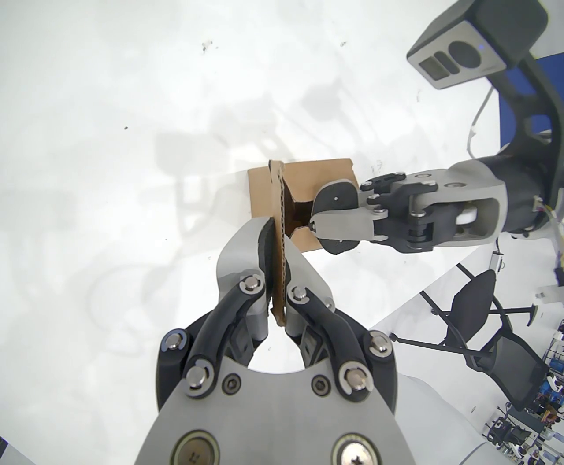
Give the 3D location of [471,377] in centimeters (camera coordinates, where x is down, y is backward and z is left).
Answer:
(188.3, -259.4, -265.6)

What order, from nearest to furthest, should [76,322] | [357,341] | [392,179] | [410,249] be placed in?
[357,341], [410,249], [392,179], [76,322]

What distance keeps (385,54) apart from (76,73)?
1.217 feet

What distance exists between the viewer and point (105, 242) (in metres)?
0.196

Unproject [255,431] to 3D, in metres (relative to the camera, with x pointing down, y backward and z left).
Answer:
(0.048, -0.050, 0.005)

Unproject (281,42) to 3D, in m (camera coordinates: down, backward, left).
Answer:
(-0.221, -0.228, -0.008)

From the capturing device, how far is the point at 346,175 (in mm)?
192

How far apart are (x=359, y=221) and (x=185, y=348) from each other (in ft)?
0.411

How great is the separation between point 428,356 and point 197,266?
99.58 inches

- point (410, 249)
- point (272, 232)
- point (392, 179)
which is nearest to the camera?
point (272, 232)

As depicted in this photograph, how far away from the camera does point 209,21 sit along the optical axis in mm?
197

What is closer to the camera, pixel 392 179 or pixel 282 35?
pixel 392 179

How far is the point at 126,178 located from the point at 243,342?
197 mm

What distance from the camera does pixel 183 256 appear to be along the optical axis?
231 millimetres

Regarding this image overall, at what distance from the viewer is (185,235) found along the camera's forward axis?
0.227 m

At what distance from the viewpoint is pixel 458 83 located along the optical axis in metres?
0.115

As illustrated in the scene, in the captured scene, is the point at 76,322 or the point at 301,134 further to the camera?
the point at 301,134

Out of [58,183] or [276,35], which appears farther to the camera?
[276,35]

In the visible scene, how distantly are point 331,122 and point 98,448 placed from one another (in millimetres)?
505

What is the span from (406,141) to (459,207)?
0.886ft

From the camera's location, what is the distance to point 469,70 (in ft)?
0.330

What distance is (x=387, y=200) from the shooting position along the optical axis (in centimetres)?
13.7

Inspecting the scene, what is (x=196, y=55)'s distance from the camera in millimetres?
199
